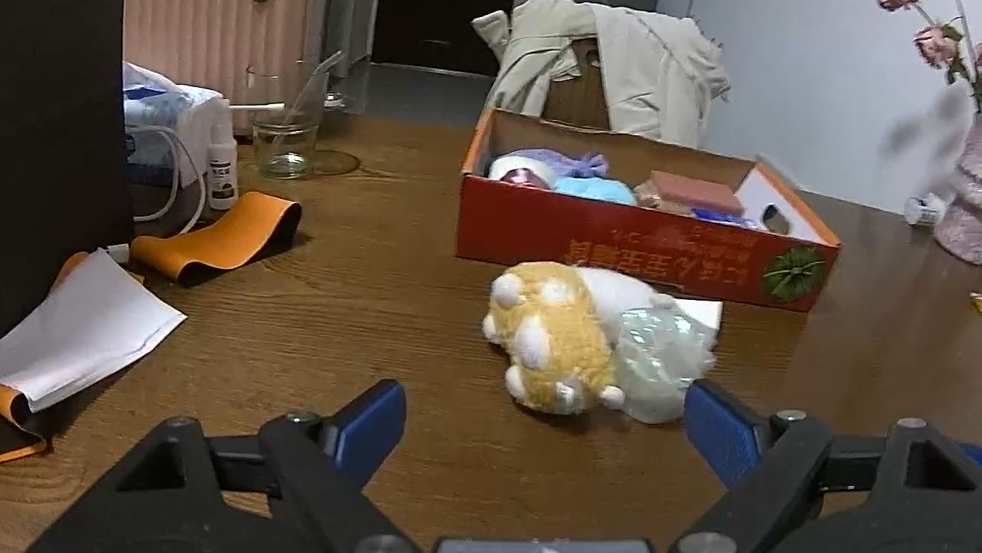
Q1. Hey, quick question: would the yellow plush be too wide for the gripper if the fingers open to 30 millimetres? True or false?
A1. True.

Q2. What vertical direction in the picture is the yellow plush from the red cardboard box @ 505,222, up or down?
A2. Down.

